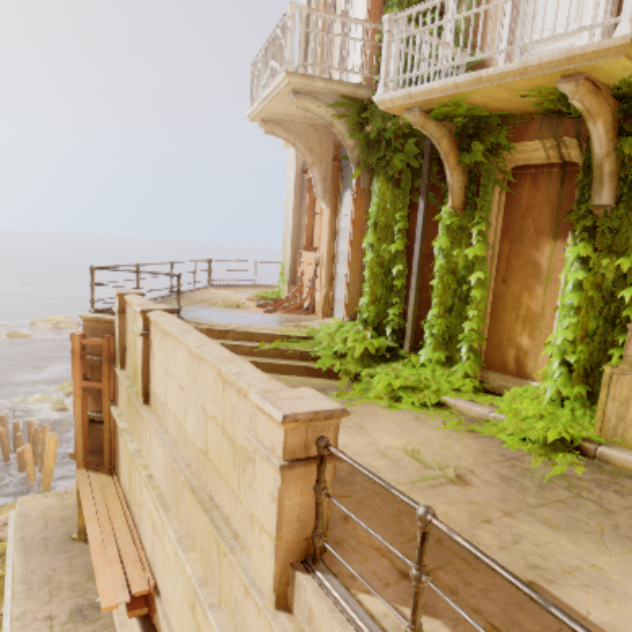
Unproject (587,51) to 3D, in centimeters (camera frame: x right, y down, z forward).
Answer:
(283, -274, 559)

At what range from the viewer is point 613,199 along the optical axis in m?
6.78

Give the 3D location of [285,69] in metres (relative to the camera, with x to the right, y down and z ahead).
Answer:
(-0.54, -4.34, 9.52)

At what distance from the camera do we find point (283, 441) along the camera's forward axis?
361 cm

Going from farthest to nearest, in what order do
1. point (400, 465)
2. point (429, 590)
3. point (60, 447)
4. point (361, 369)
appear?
point (60, 447)
point (361, 369)
point (400, 465)
point (429, 590)

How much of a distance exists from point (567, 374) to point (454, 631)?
5031 mm

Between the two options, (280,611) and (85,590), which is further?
(85,590)

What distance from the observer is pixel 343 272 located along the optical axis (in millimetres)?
12441

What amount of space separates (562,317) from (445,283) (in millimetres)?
2068

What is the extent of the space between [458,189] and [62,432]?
80.3ft

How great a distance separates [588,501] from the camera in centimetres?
513

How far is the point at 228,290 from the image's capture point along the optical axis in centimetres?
1881

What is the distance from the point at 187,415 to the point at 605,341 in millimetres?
5588

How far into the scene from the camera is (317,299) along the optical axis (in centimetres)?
1346

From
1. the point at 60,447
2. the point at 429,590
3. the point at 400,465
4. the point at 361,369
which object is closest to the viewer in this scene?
the point at 429,590

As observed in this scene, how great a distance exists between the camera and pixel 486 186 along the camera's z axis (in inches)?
331

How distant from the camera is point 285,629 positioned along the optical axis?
360cm

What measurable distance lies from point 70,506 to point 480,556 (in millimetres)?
13230

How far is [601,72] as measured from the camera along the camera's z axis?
5848 mm

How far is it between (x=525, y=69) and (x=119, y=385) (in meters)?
8.74

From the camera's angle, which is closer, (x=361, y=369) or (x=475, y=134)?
(x=475, y=134)

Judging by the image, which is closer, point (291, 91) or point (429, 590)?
point (429, 590)

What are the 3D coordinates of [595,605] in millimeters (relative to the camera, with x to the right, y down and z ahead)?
(1974, 2048, 3527)
